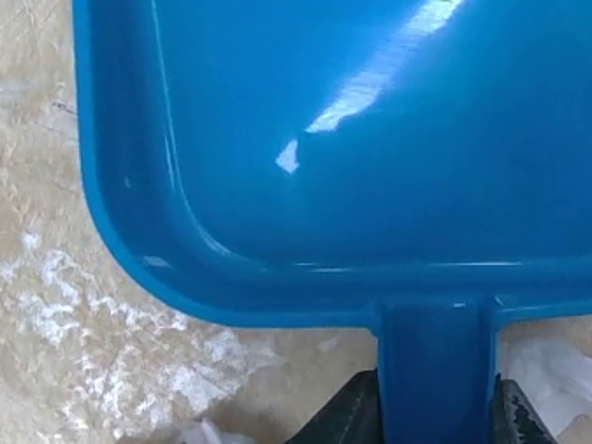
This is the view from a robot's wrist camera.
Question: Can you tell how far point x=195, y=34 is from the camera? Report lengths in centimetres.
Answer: 15 cm.

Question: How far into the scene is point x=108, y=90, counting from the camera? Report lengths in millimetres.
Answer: 146 mm.

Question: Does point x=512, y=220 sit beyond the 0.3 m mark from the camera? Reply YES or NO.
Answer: NO.

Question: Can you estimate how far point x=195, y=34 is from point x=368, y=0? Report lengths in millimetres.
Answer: 33 mm.

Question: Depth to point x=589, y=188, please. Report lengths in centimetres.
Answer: 14 cm.

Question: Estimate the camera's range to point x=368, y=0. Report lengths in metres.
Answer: 0.15 m.

